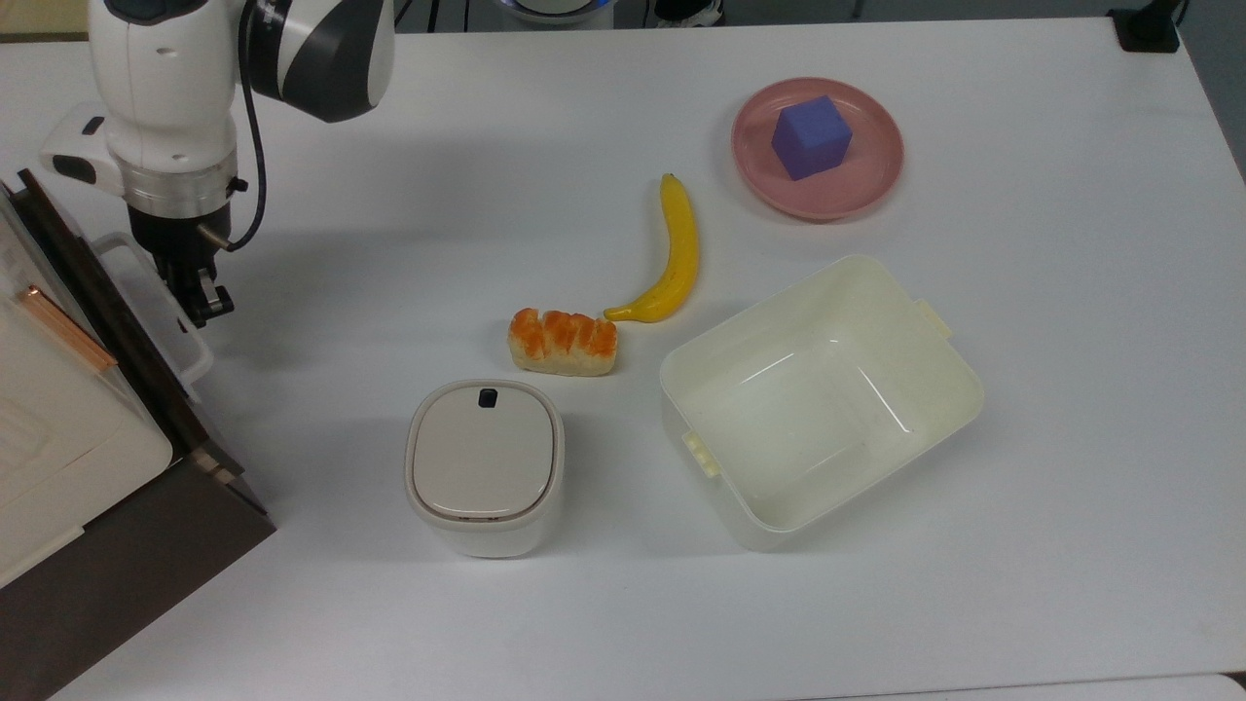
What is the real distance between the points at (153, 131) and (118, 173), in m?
0.059
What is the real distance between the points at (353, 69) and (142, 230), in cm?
21.2
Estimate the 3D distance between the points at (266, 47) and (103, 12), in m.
0.110
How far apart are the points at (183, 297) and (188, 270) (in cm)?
5.8
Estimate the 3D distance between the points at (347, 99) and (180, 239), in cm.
17.5
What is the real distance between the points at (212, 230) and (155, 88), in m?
0.151
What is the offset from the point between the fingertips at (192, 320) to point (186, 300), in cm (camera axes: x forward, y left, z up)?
-4.9, -1.9, 1.6
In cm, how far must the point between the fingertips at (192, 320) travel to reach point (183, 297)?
6.1
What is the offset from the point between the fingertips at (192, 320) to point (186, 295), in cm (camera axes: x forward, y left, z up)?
-5.4, -2.2, 2.0
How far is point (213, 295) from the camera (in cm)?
72.3
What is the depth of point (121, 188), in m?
0.632
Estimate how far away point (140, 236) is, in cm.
67.8
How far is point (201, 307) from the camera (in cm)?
71.9
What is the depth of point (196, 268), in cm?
70.6
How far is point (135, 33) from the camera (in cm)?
53.1
